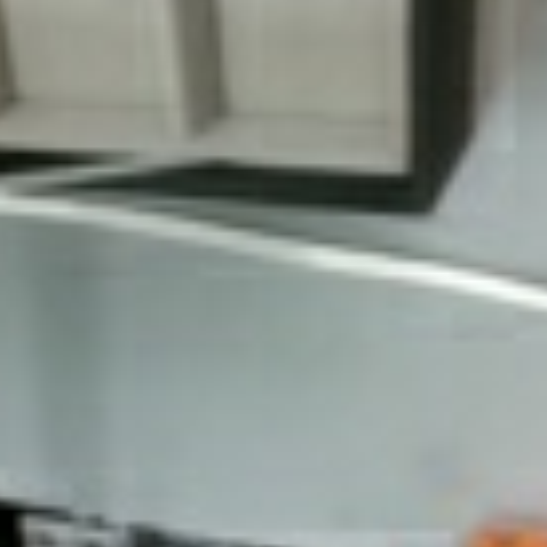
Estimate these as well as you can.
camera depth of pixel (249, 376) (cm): 42.2
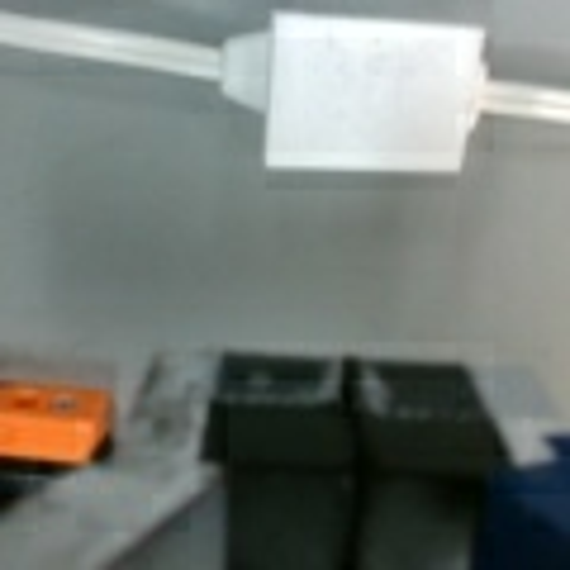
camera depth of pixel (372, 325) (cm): 19.8
